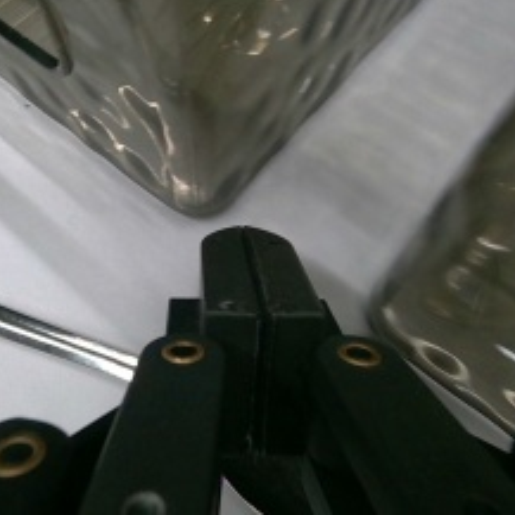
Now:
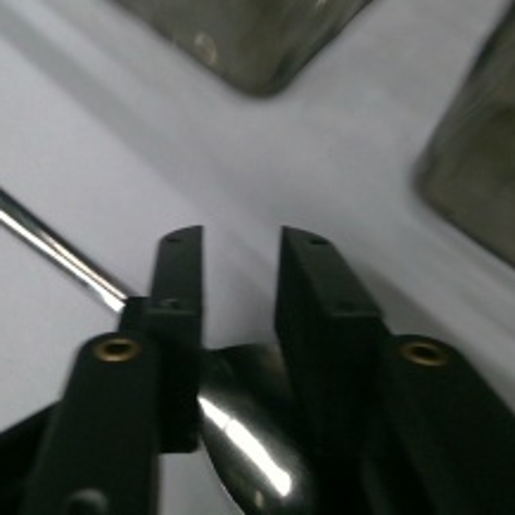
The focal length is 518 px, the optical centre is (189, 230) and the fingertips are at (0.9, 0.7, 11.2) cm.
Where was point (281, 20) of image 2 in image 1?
[221, 147]
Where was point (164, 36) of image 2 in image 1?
[98, 151]
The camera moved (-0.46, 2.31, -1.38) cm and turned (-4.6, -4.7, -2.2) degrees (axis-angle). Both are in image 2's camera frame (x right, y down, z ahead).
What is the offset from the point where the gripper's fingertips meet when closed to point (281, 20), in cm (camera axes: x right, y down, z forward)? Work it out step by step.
Match in image 1: (221, 147)
Lens distortion: small
With the camera's turn undone = (221, 147) rotated by (4.6, 4.7, 2.2) degrees = (269, 105)
Disparity in y = 105 - 20 = 85 px
Pixels from centre = 105 - 230 = -125 px
Depth = (focal length · move down - pixels from centre · move ahead) / disparity = (518 · 2.31 - (-125) · (-1.38)) / 85 = (1196.58 - 172.5) / 85 = 1024.08 / 85 = 12.0 cm
Right of the camera = (x - centre x) · depth / focal length = (281 - 189) · 12.0 / 518 = 2.1 cm
Down from the camera = (y - centre y) · depth / focal length = (20 - 230) · 12.0 / 518 = -4.9 cm
Offset = (right, down, depth) - fingertips = (2.1, -4.9, 12.0) - (0.9, 0.7, 11.2) = (1.2, -5.6, 0.8) cm
Would the fingertips close on that exact spot? no
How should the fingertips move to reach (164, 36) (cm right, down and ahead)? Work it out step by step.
Match in image 1: (98, 151)
Lens distortion: small
With the camera's turn undone = (98, 151) rotated by (4.6, 4.7, 2.2) degrees = (144, 106)
Disparity in y = 106 - 36 = 70 px
Pixels from centre = 106 - 230 = -124 px
Depth = (focal length · move down - pixels from centre · move ahead) / disparity = (518 · 2.31 - (-124) · (-1.38)) / 70 = (1196.58 - 171.12) / 70 = 1025.46 / 70 = 14.6 cm
Right of the camera = (x - centre x) · depth / focal length = (164 - 189) · 14.6 / 518 = -0.7 cm
Down from the camera = (y - centre y) · depth / focal length = (36 - 230) · 14.6 / 518 = -5.5 cm
Offset = (right, down, depth) - fingertips = (-0.7, -5.5, 14.6) - (0.9, 0.7, 11.2) = (-1.6, -6.2, 3.4) cm
Would the fingertips close on that exact spot? no
